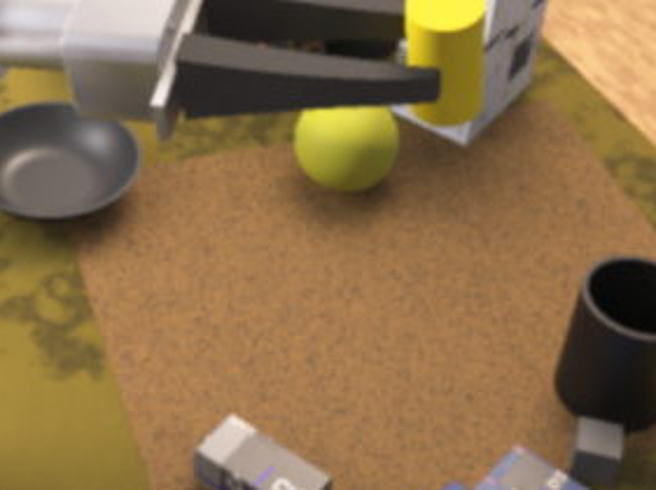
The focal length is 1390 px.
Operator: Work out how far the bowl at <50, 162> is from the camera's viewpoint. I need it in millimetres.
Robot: 937 millimetres
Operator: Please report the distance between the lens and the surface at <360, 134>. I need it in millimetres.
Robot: 907 millimetres
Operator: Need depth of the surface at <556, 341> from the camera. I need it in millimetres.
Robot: 869 millimetres
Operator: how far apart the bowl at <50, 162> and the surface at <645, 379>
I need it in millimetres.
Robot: 410 millimetres
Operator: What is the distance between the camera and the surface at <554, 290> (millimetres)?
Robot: 902 millimetres
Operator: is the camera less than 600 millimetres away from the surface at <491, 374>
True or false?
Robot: false
